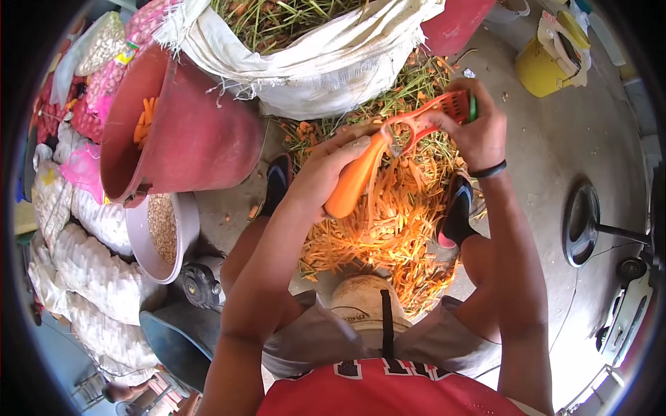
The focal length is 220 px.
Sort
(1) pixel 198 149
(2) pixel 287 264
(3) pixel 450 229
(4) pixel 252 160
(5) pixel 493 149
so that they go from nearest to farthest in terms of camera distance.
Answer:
(5) pixel 493 149 → (2) pixel 287 264 → (1) pixel 198 149 → (3) pixel 450 229 → (4) pixel 252 160

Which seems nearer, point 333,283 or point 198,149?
point 198,149

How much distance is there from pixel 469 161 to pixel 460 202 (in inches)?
19.18

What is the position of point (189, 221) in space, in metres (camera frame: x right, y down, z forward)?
(-0.623, 0.030, 0.714)

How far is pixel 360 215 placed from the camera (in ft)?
1.856

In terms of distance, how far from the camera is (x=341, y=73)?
0.317 meters

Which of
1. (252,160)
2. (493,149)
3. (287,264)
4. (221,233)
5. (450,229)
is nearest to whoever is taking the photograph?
(493,149)

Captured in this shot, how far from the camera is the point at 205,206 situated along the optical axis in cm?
81.5

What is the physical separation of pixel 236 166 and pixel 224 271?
17.97 inches

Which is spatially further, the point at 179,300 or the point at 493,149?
the point at 179,300

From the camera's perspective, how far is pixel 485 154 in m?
0.198

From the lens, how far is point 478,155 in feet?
0.671

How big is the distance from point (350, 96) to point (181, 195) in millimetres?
726

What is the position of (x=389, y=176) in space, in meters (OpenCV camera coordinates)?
(0.122, -0.096, 0.537)

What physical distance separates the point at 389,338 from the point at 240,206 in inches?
28.75

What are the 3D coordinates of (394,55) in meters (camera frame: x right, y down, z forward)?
(0.105, -0.317, 0.330)

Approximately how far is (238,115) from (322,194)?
54.3 centimetres

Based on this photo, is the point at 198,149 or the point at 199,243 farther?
the point at 199,243

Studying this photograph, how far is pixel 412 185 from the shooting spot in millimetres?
590

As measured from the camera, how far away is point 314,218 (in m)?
0.262

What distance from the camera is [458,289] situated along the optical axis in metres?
0.734

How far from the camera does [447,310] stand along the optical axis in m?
0.352

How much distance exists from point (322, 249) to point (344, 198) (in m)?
0.517
